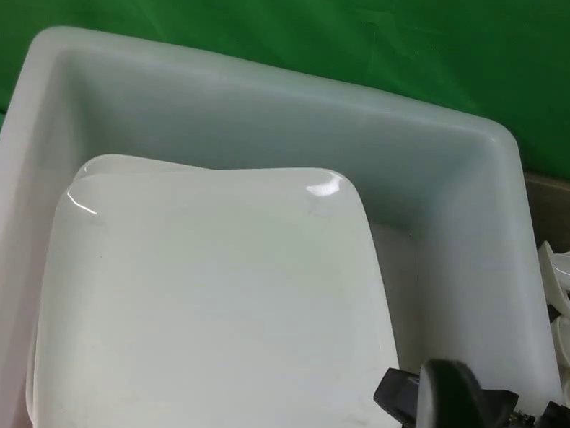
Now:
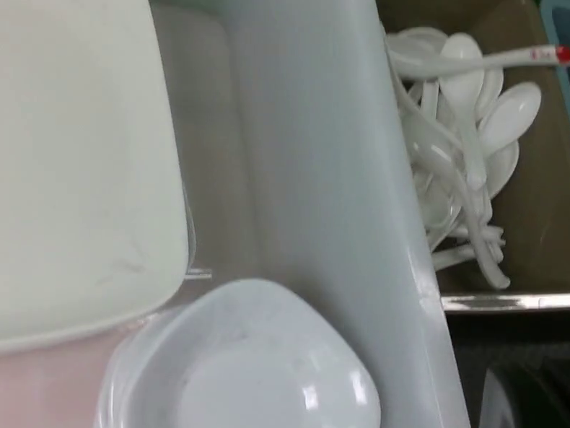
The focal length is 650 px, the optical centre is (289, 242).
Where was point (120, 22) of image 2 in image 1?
[341, 239]
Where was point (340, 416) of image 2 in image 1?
out of view
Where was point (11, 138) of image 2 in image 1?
[260, 313]
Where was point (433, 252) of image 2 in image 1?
out of view
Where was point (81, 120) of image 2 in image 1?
[306, 305]
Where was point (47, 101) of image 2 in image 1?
[286, 290]
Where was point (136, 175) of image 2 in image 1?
[341, 347]
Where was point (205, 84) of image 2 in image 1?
[397, 284]
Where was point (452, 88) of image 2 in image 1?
out of view
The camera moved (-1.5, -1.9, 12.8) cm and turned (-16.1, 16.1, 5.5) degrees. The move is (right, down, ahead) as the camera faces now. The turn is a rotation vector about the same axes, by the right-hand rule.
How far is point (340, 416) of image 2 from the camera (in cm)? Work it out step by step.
Same point in image 1: out of view, so can't triangulate
Estimated depth: about 34.9 cm
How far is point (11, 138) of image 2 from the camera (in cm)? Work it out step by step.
Same point in image 1: (260, 313)
Lens distortion: small
Corrected for the turn = (260, 313) rotated by (16.1, -16.1, -5.5) degrees = (66, 139)
Disparity in x = 66 - 11 = 55 px
Pixels from centre = 66 - 289 = -223 px
Depth = (focal length * move right - pixels from centre * move ahead) / disparity = (650 * (-1.5) - (-223) * 12.8) / 55 = (-975 - (-2854.4)) / 55 = 1879.4 / 55 = 34.2 cm
